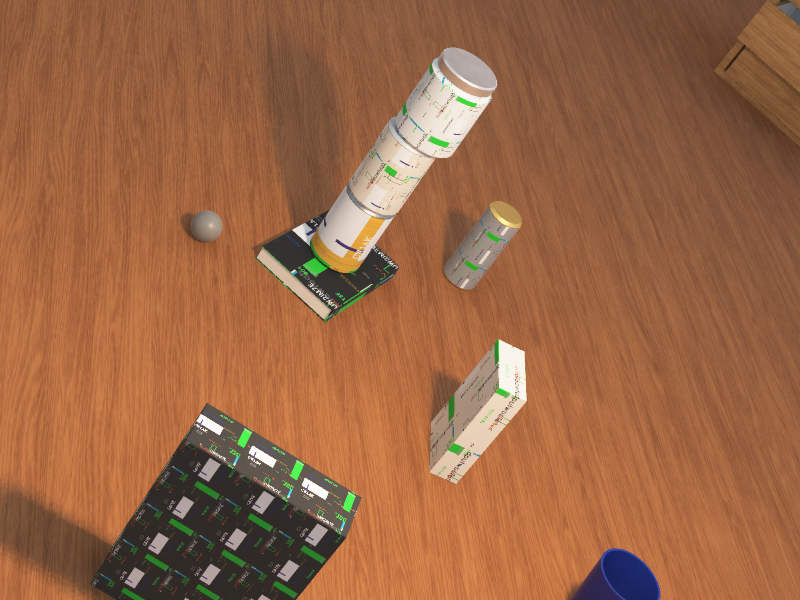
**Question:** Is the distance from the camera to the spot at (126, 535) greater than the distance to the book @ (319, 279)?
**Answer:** no

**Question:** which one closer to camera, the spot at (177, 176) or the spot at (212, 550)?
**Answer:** spot at (212, 550)

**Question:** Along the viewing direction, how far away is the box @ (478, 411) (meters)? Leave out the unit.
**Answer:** 1.68

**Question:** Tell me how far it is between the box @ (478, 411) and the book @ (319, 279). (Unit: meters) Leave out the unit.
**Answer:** 0.31

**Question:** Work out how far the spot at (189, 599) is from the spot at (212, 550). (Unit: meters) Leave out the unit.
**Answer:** 0.07

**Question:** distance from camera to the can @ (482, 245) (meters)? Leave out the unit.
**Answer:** 2.01

